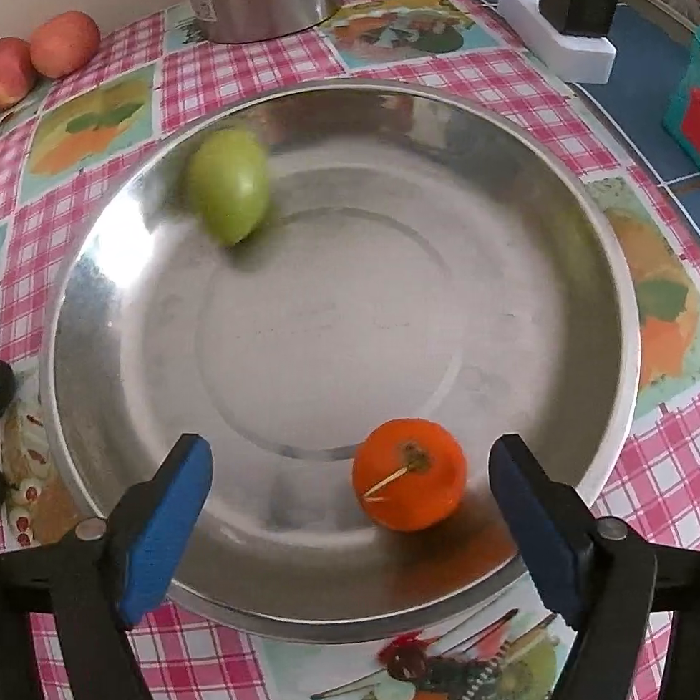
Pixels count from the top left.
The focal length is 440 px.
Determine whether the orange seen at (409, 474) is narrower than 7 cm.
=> Yes
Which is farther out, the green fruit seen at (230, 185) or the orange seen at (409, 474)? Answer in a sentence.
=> When the green fruit seen at (230, 185) and the orange seen at (409, 474) are compared by camera distance, the farther is the green fruit.
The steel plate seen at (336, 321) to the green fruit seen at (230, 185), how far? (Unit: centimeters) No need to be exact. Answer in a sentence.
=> The direct distance between the steel plate seen at (336, 321) and the green fruit seen at (230, 185) works out to 8 cm.
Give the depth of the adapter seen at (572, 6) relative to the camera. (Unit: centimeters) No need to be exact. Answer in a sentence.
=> The camera is separated from the adapter seen at (572, 6) by 19 cm.
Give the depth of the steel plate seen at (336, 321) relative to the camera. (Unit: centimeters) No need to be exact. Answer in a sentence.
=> The estimated depth of the steel plate seen at (336, 321) from the camera is 18 cm.
